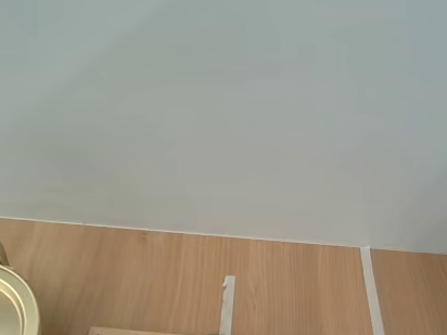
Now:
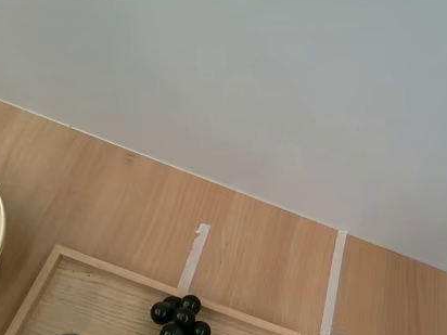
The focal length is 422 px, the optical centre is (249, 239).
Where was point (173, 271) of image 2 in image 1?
[210, 325]
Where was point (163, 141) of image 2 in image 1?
[170, 210]
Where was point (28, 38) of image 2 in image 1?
[32, 150]
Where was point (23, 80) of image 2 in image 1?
[34, 192]
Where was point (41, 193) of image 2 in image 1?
[69, 287]
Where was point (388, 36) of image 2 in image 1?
[339, 40]
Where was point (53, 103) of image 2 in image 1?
[64, 205]
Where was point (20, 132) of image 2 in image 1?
[39, 240]
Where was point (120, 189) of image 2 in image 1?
[142, 265]
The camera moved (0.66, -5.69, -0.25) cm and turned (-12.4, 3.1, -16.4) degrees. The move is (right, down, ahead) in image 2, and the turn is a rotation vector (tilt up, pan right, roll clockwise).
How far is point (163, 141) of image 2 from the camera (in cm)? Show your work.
Same point in image 1: (170, 210)
Lens distortion: small
Without the rotation = (170, 210) rotated by (12.4, -3.1, 16.4) degrees = (168, 90)
Disparity in y = 90 - 141 = -51 px
Pixels from centre = 90 - 239 = -149 px
Depth = (focal length * move down - pixels from centre * move ahead) / disparity = (422 * (-5.69) - (-149) * (-0.25)) / (-51) = (-2401.18 - 37.25) / (-51) = -2438.43 / (-51) = 47.8 cm
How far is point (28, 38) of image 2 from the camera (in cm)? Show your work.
Same point in image 1: (32, 150)
Lens distortion: small
Without the rotation = (32, 150) rotated by (12.4, -3.1, 16.4) degrees = (33, -26)
Disparity in y = -26 - 38 = -64 px
Pixels from centre = -26 - 239 = -265 px
Depth = (focal length * move down - pixels from centre * move ahead) / disparity = (422 * (-5.69) - (-265) * (-0.25)) / (-64) = (-2401.18 - 66.25) / (-64) = -2467.43 / (-64) = 38.6 cm
